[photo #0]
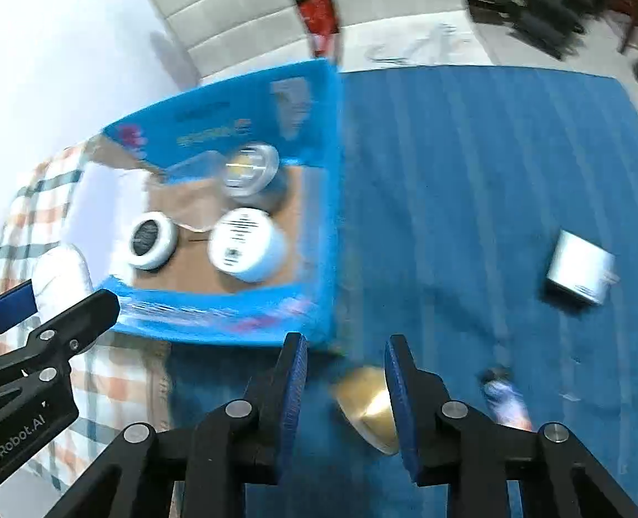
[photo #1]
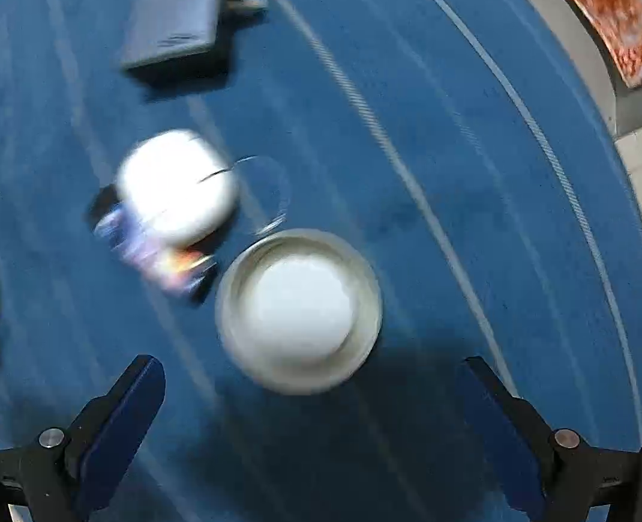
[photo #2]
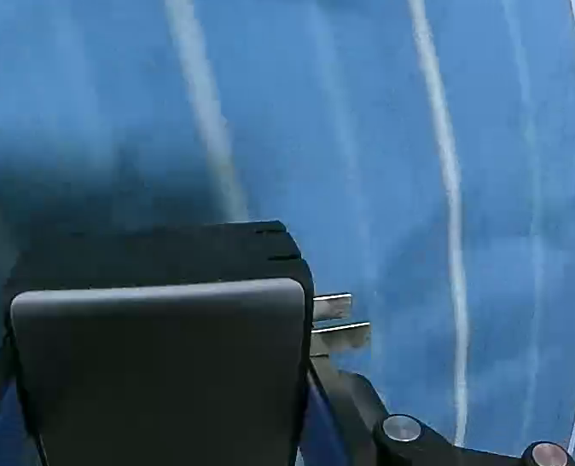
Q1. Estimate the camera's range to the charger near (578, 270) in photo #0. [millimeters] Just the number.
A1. 239

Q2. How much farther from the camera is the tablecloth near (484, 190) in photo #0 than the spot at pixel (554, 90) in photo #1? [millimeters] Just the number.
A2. 174

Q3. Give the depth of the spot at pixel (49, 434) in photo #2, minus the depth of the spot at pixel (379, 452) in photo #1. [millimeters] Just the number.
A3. -71

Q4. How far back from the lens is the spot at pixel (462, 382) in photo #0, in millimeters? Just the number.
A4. 271

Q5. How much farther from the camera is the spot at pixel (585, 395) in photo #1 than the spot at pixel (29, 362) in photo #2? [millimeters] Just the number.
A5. 60

